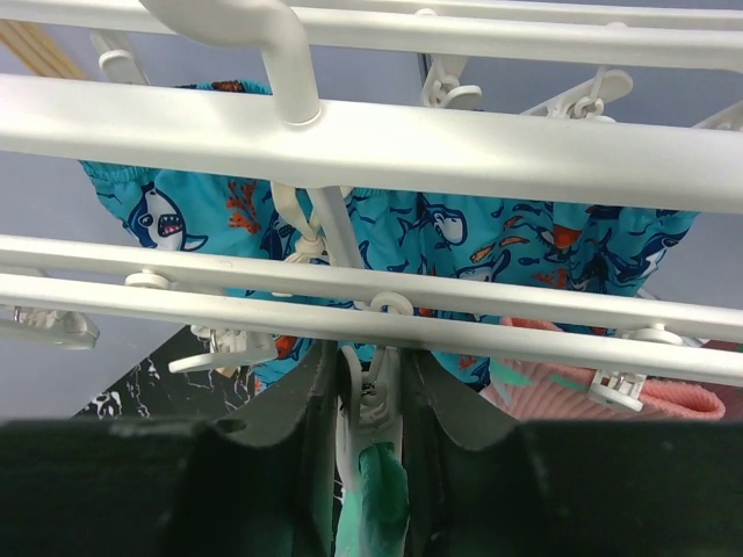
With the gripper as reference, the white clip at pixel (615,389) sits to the right.
